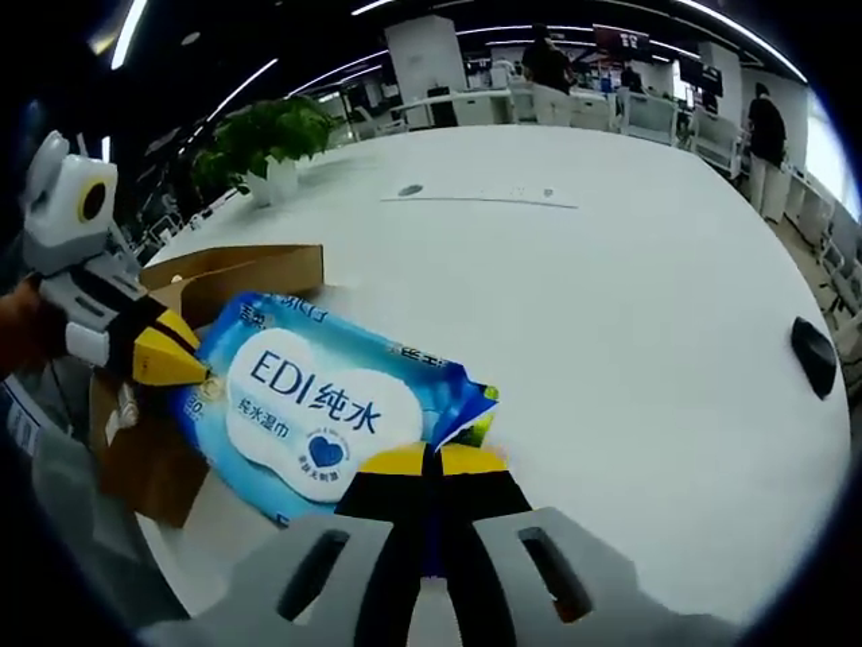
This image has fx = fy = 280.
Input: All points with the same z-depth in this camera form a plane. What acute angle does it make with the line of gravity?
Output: 47°
